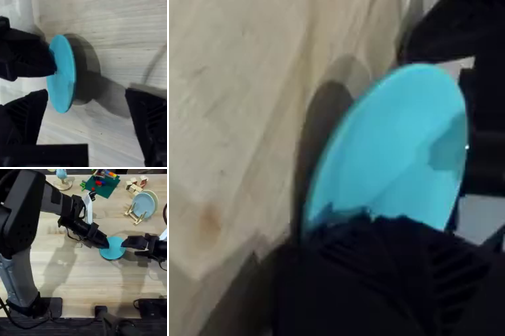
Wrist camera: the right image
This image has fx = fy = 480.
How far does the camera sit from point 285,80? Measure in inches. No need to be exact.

approx. 6 in

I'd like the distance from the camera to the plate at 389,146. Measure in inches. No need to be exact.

approx. 8 in

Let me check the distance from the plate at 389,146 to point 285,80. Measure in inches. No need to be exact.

approx. 2 in

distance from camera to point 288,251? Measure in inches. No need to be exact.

approx. 6 in

